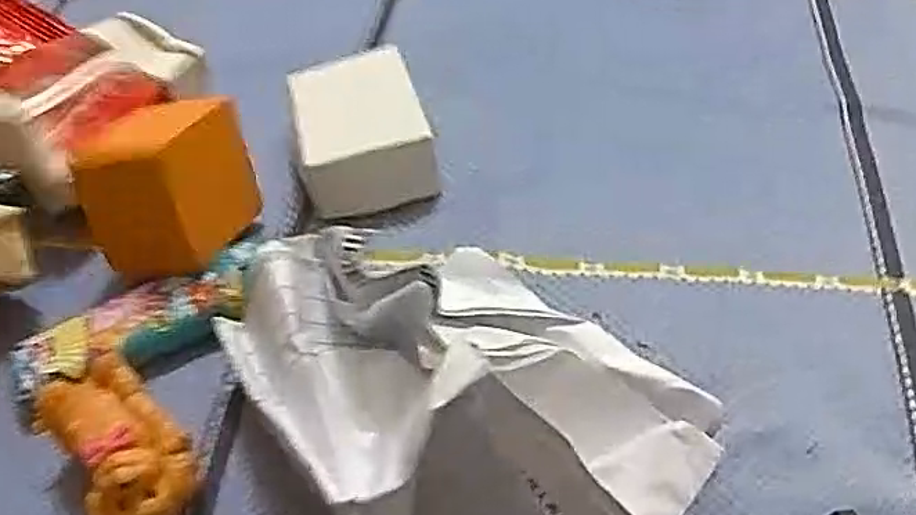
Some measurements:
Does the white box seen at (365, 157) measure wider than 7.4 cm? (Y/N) N
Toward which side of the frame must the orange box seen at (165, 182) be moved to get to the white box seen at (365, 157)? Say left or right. right
